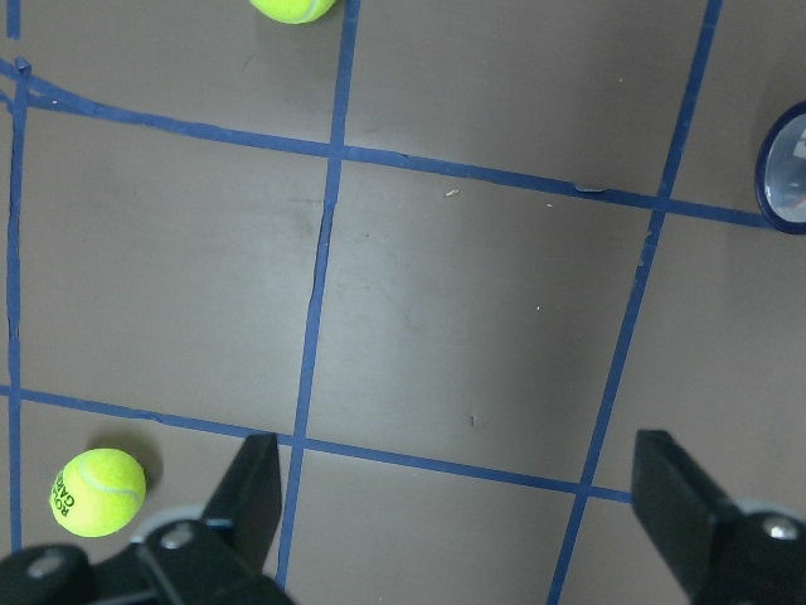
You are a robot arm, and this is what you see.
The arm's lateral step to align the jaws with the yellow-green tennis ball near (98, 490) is 0.255 m to the left.
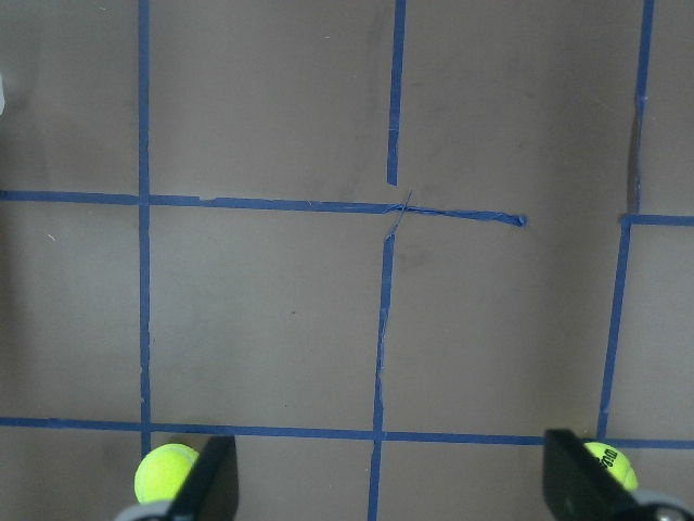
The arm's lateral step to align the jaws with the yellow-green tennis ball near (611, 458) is 0.246 m to the right.
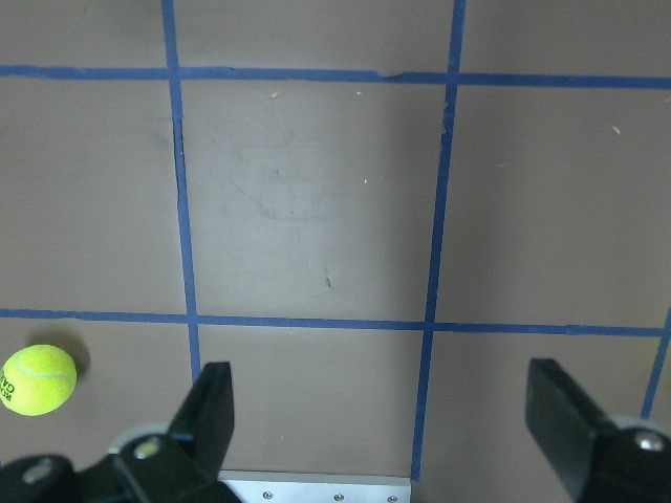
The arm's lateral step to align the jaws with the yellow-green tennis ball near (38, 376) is 0.306 m to the left.
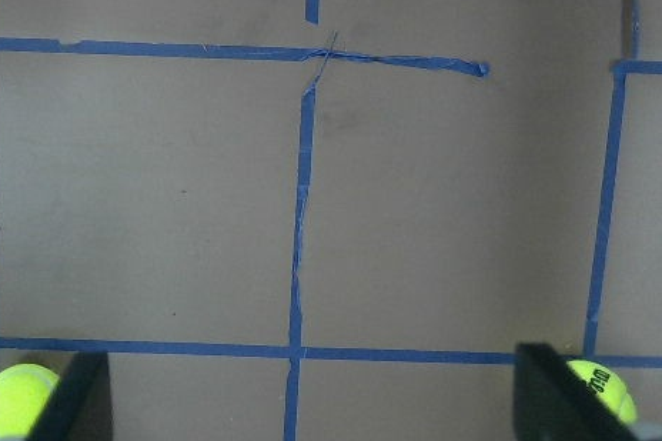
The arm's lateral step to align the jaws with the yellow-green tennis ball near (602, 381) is 0.246 m to the right.
